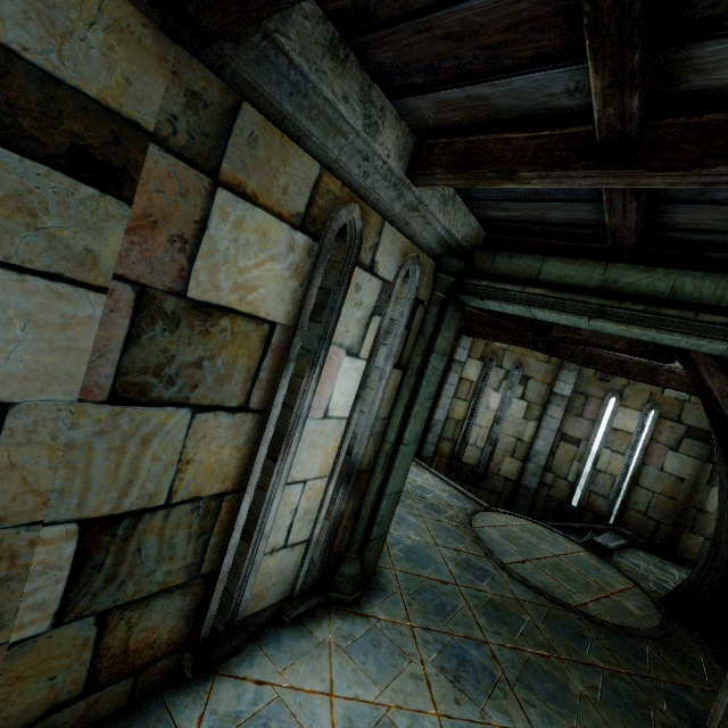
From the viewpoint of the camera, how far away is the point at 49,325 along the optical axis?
1.58 meters

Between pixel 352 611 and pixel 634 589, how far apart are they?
19.8 feet

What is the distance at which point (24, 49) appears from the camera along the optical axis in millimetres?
1311

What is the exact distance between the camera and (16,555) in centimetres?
173

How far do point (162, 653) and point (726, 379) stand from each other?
6.25 meters

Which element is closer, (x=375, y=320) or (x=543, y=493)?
(x=375, y=320)

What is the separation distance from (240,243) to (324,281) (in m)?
0.84

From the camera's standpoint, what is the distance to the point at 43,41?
1340 mm

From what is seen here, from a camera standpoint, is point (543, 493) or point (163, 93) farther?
point (543, 493)

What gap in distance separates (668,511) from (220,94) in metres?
12.2

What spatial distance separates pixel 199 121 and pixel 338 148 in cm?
92

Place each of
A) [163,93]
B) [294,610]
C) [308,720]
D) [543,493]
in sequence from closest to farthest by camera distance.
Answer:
[163,93]
[308,720]
[294,610]
[543,493]

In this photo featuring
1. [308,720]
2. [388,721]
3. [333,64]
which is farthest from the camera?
[388,721]

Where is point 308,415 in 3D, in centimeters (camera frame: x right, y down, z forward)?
(-45, 43, 300)

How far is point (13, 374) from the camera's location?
154 centimetres

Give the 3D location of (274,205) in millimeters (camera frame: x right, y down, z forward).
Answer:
(-547, -971, 2229)

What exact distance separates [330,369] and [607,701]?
4.61 m

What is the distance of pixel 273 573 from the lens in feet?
10.6

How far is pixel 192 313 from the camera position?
204cm

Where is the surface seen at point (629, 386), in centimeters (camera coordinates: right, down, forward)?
(746, 62, 1022)

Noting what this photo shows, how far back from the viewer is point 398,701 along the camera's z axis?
10.2 ft

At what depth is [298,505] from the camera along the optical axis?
323cm

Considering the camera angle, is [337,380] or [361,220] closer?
[361,220]
